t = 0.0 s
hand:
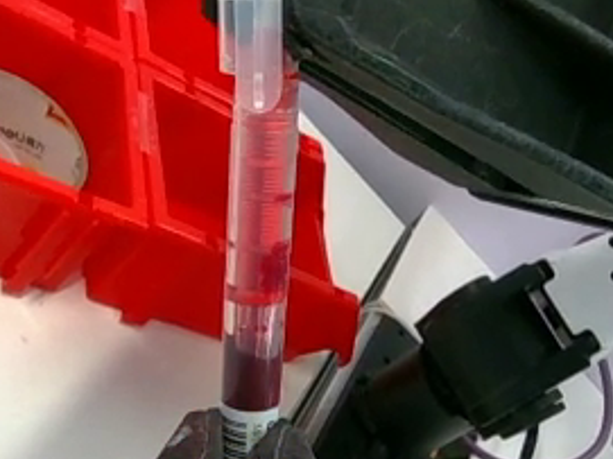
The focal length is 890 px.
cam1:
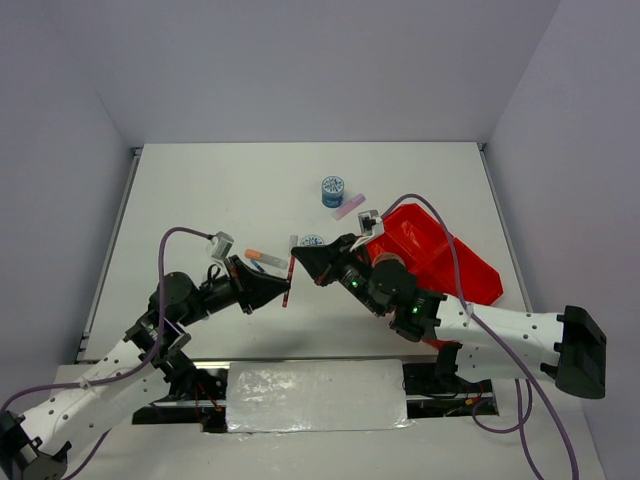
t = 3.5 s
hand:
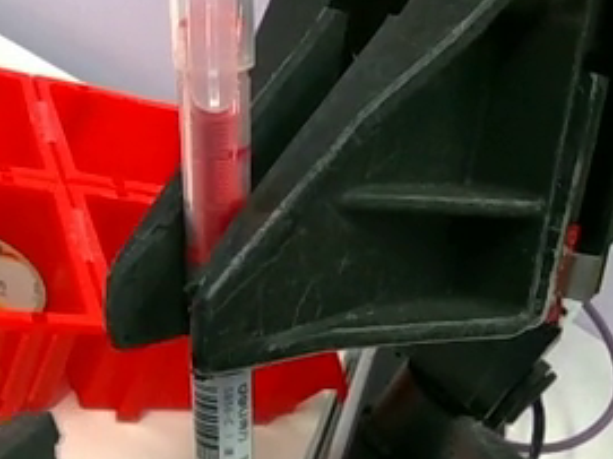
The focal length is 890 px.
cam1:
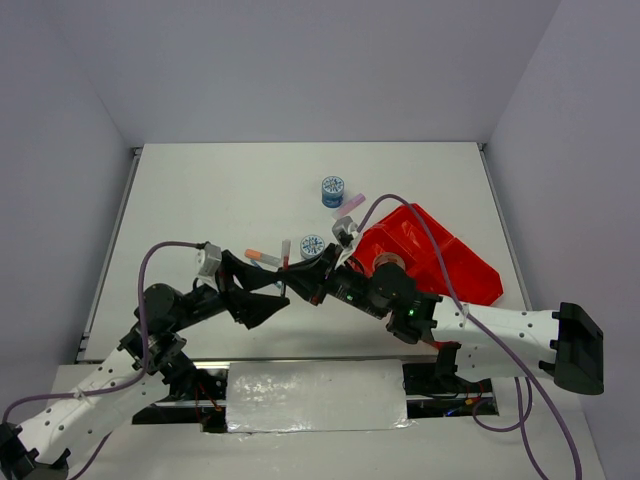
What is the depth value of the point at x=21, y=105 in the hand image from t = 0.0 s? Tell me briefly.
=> Depth: 0.474 meters.
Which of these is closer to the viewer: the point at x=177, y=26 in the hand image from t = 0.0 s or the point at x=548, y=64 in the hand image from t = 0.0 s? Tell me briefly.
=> The point at x=548, y=64 in the hand image from t = 0.0 s is closer.
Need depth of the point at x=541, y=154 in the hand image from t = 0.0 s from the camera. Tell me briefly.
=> Around 0.146 meters.
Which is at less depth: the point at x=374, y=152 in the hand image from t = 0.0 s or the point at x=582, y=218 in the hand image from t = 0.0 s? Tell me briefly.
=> The point at x=582, y=218 in the hand image from t = 0.0 s sits closer.
